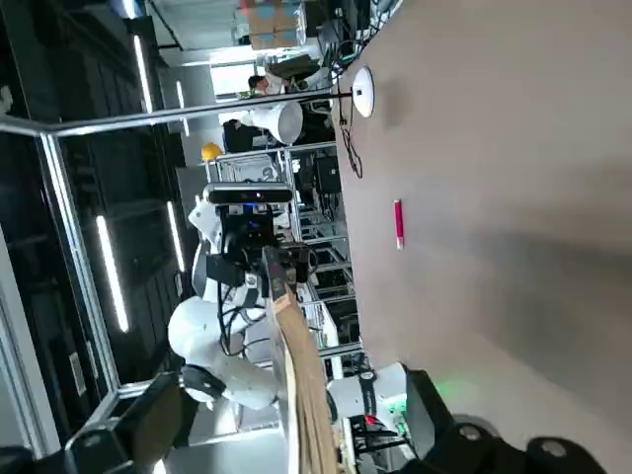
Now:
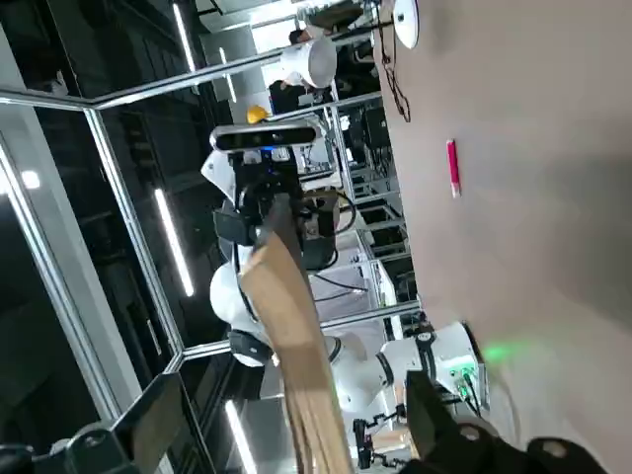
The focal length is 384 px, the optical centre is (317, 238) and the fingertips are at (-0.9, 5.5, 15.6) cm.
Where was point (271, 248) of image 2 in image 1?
[289, 295]
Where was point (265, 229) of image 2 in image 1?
[276, 279]
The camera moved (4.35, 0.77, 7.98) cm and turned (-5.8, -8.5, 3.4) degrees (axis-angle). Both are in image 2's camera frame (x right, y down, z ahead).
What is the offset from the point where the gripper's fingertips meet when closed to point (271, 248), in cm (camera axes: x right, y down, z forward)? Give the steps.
Same point in image 1: (289, 295)
Lens distortion: small
Corrected for the turn = (289, 295) rotated by (5.8, 8.5, -3.4) degrees = (348, 256)
Shift in x = 348 - 271 = 77 px
Pixels from centre = 348 - 317 = 31 px
Depth = (focal length × move right - pixels from centre × move ahead) / shift = (384 × 4.35 - 31 × 7.98) / 77 = (1670.4 - 247.38) / 77 = 1423.02 / 77 = 18.5 cm
Right of the camera = (x - centre x) × depth / focal length = (271 - 317) × 18.5 / 384 = -2.2 cm
Down from the camera = (y - centre y) × depth / focal length = (248 - 238) × 18.5 / 384 = 0.5 cm
Offset = (right, down, depth) - fingertips = (-2.2, 0.5, 18.5) - (-0.9, 5.5, 15.6) = (-1.3, -5.0, 2.9) cm
Between the fingers? no
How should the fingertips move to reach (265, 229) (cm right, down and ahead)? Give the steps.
Same point in image 1: (276, 279)
Lens distortion: small
Corrected for the turn = (276, 279) rotated by (5.8, 8.5, -3.4) degrees = (335, 240)
Shift in x = 335 - 265 = 70 px
Pixels from centre = 335 - 317 = 18 px
Depth = (focal length × move right - pixels from centre × move ahead) / shift = (384 × 4.35 - 18 × 7.98) / 70 = (1670.4 - 143.64) / 70 = 1526.76 / 70 = 21.8 cm
Right of the camera = (x - centre x) × depth / focal length = (265 - 317) × 21.8 / 384 = -3.0 cm
Down from the camera = (y - centre y) × depth / focal length = (229 - 238) × 21.8 / 384 = -0.5 cm
Offset = (right, down, depth) - fingertips = (-3.0, -0.5, 21.8) - (-0.9, 5.5, 15.6) = (-2.1, -6.0, 6.2) cm
Between the fingers? no
